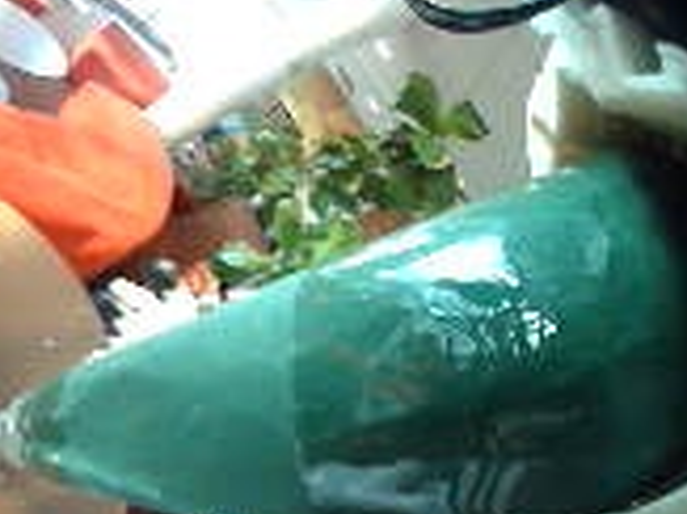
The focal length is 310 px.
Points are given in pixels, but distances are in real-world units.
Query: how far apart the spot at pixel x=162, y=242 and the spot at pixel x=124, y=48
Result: A string stretched from the spot at pixel x=162, y=242 to the spot at pixel x=124, y=48 would measure 2.27 metres.
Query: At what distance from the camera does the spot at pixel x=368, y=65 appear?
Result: In camera coordinates, the spot at pixel x=368, y=65 has a depth of 5.36 metres.
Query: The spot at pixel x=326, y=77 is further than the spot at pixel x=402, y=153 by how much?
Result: With the spot at pixel x=402, y=153 set to zero depth, the spot at pixel x=326, y=77 sits at 4.48 metres.
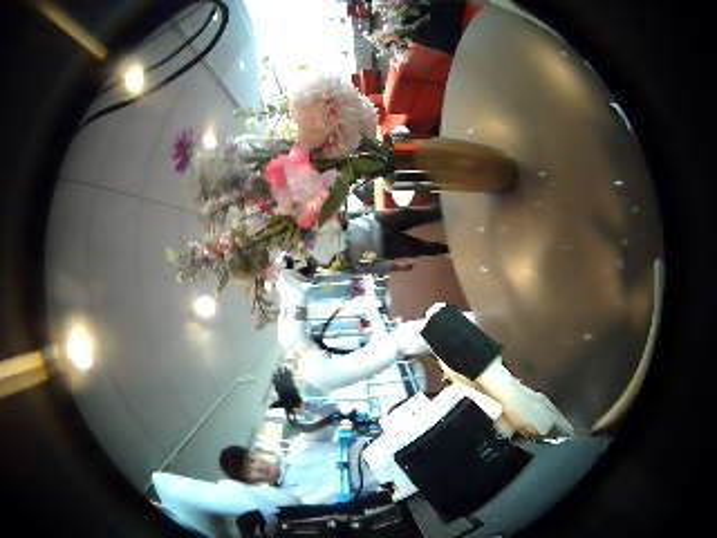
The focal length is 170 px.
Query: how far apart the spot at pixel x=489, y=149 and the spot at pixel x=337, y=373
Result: A string stretched from the spot at pixel x=489, y=149 to the spot at pixel x=337, y=373 would measure 0.61 metres.
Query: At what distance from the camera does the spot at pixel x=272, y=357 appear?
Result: In camera coordinates, the spot at pixel x=272, y=357 has a depth of 3.14 metres.
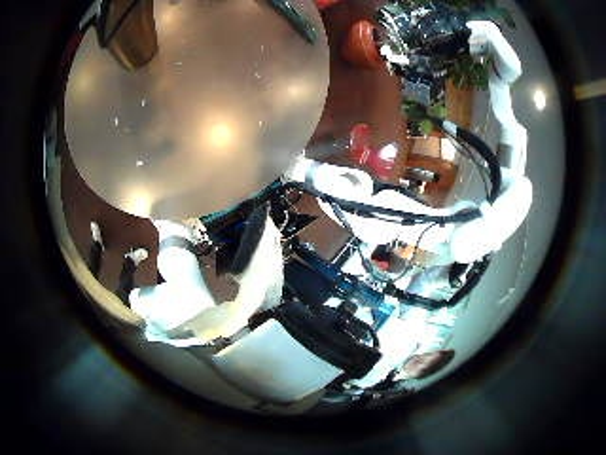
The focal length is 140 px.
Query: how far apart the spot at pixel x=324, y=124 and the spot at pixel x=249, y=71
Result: A string stretched from the spot at pixel x=324, y=124 to the spot at pixel x=249, y=71 would measure 1.42 metres.
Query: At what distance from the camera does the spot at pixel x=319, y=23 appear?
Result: In camera coordinates, the spot at pixel x=319, y=23 has a depth of 0.44 metres.
